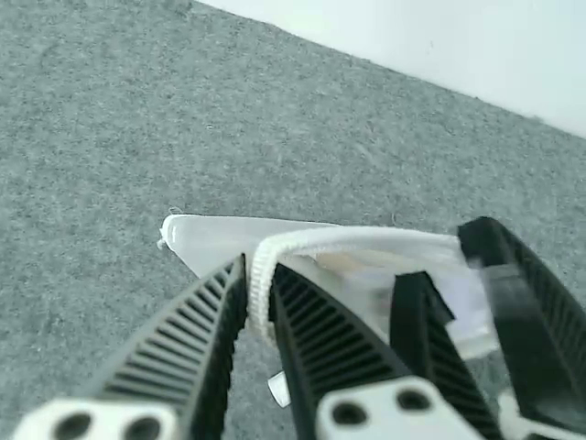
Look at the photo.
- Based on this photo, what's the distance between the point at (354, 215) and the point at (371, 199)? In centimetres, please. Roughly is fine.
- About 2 cm apart.
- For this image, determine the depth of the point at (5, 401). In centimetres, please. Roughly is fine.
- 25 cm from the camera.
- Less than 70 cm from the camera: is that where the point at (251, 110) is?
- yep
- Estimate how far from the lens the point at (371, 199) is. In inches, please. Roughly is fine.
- The depth is 14 in.
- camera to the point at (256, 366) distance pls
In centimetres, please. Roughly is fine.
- About 28 cm.
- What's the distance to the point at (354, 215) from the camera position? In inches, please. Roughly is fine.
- The camera is 14 in from the point at (354, 215).
